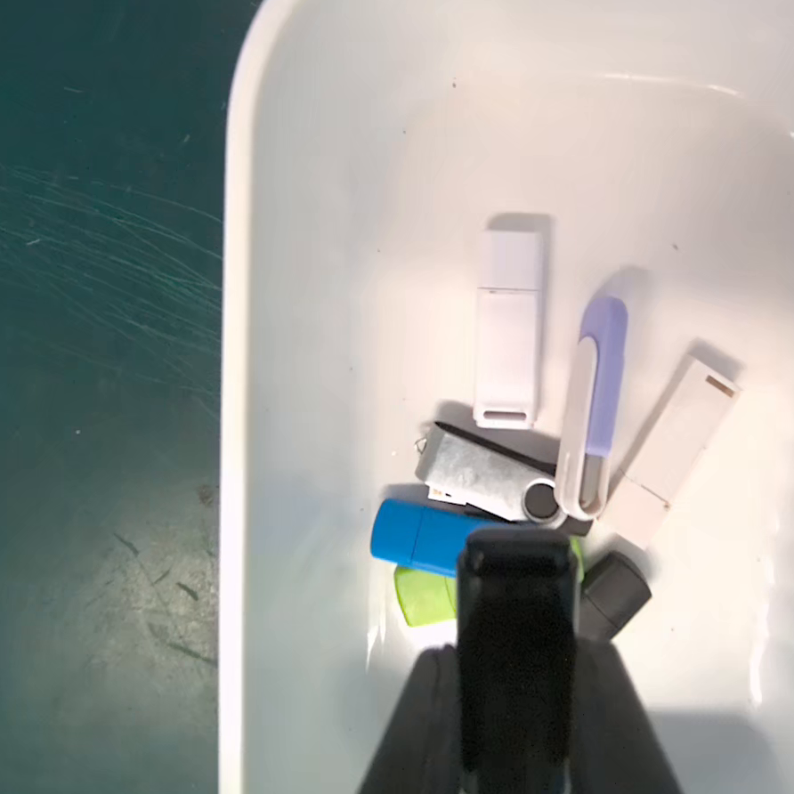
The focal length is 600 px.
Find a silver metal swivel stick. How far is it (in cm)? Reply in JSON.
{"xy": [488, 474], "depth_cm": 18.8}
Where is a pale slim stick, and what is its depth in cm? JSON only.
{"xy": [673, 453], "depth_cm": 19.4}
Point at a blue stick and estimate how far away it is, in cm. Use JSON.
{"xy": [414, 539], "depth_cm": 18.4}
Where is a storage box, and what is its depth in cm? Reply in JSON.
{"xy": [654, 75], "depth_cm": 18.0}
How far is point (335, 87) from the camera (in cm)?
14.5
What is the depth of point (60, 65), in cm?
18.6
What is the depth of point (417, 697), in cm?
8.0
